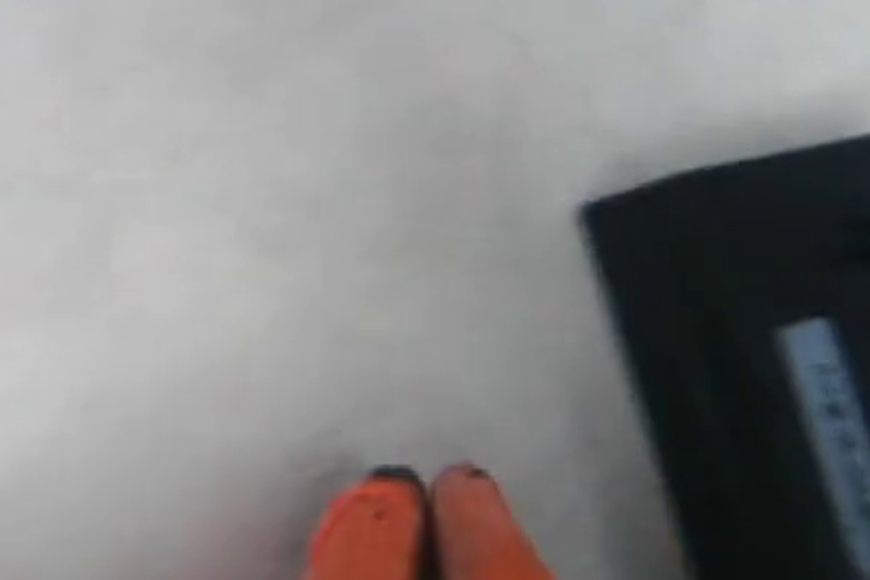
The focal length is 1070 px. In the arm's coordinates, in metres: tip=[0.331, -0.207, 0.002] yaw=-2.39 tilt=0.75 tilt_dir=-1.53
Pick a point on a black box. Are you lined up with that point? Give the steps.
Black box: at (868, 504)
Going straight down, the gripper lands at: (406, 541)
Offset right in the image ≈ 0.050 m
Offset up in the image ≈ 0.004 m
Image right, in the arm's axes = (cos(yaw), sin(yaw)) = (cos(-2.39), sin(-2.39)) = (-0.731, -0.683)
Image up, in the arm's axes = (-sin(yaw), cos(yaw)) = (0.683, -0.731)
Move = offset right * image right + offset up * image up = 0.050 * (-0.731, -0.683) + 0.004 * (0.683, -0.731) = (-0.034, -0.037) m
Target = tip + move = (0.331, -0.207) + (-0.034, -0.037) = (0.297, -0.244) m
Distance to move = sqrt((-0.034)^2 + (-0.037)^2) = 0.050 m
Lined up (within 0.02 m)? 0.050 >= 0.02, so no
